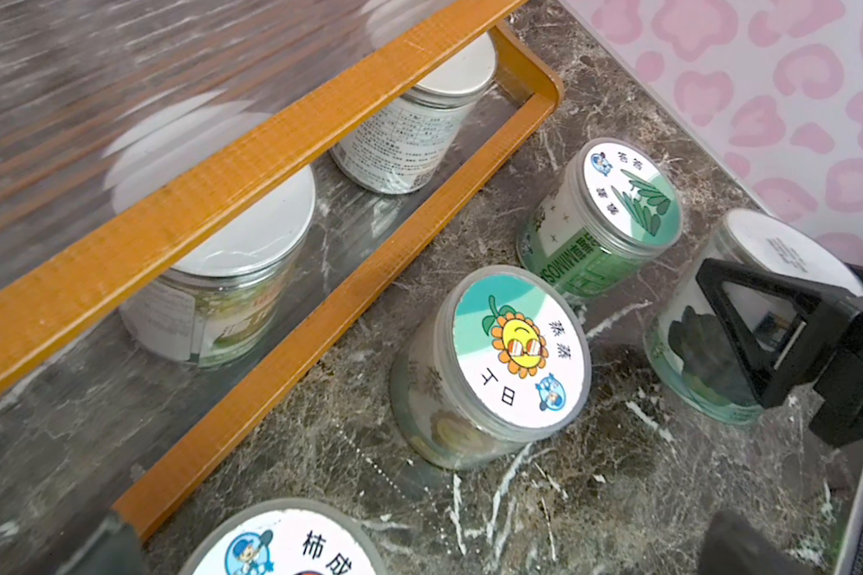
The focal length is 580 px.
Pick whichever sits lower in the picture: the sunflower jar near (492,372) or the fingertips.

The fingertips are lower in the picture.

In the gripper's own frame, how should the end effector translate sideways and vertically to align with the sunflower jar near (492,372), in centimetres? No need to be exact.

Go 4 cm right and 10 cm down.

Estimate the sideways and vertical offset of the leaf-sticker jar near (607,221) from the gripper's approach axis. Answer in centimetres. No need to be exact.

Shift 12 cm right and 8 cm down.

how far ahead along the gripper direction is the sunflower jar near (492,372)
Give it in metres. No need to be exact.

Looks like 0.16 m.

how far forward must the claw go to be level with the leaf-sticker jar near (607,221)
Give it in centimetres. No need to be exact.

26 cm or so.

